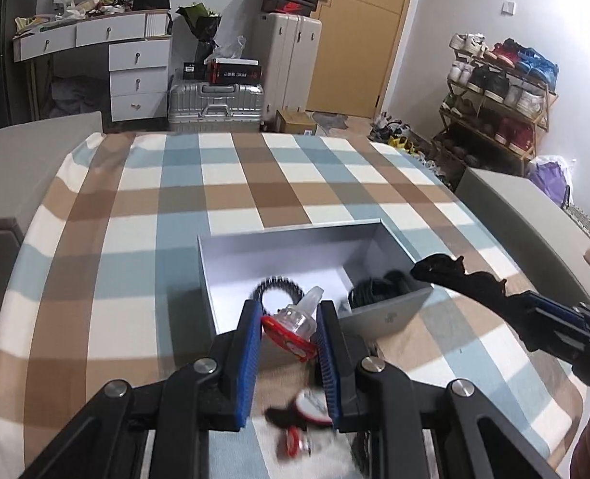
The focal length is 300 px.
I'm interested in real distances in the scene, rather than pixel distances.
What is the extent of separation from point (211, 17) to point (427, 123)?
167.2 cm

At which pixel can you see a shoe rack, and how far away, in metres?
[499, 100], 1.117 metres

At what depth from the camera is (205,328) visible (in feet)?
0.766

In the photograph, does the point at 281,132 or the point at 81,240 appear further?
the point at 281,132

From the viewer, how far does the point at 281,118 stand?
1.484 m

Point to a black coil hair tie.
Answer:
[280, 284]

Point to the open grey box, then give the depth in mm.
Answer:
[388,317], 227 mm

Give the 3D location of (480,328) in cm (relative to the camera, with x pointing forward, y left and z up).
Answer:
(28.3, -21.5, -10.2)

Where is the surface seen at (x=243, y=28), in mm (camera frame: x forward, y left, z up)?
(1600, 338, 1417)

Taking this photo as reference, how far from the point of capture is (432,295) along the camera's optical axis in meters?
0.311

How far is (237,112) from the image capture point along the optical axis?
1.341 meters

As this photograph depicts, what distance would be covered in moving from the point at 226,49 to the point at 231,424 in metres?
1.809

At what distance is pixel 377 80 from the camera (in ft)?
7.102

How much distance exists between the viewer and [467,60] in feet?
4.140

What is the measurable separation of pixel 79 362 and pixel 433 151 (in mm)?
1979

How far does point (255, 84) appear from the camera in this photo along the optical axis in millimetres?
1306

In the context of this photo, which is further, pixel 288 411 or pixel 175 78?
pixel 175 78

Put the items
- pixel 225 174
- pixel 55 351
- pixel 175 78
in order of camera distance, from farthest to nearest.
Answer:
pixel 175 78 → pixel 225 174 → pixel 55 351

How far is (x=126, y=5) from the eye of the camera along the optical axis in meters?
1.015

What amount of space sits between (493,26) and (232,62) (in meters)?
1.645
